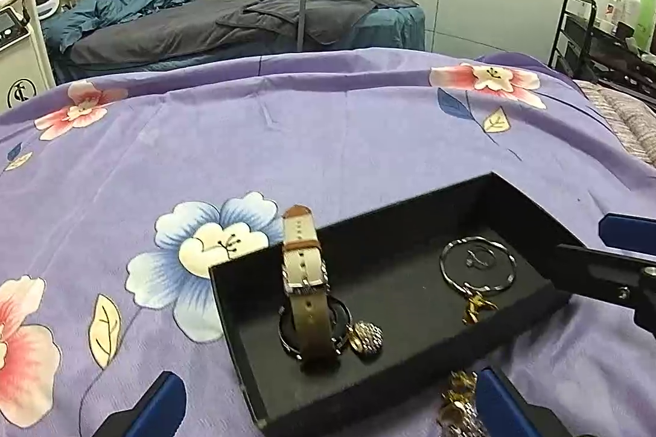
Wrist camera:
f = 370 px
> 4.2 centimeters of clearance, enough for the tan-strapped watch at (306, 276)?
yes
> How long is the tan-strapped watch at (306, 276), as best you can tell? A rough figure will do.
around 8 centimeters
> How far off is the purple flowered bed cover at (58, 244) from whoever took this picture? A rough figure will do.
around 26 centimeters
> Could you estimate how far the tan-strapped watch at (306, 276) is from the camera? A rough figure will do.
around 16 centimeters
> Say the depth of the black tray at (379, 255). A rough figure will do.
around 23 centimeters
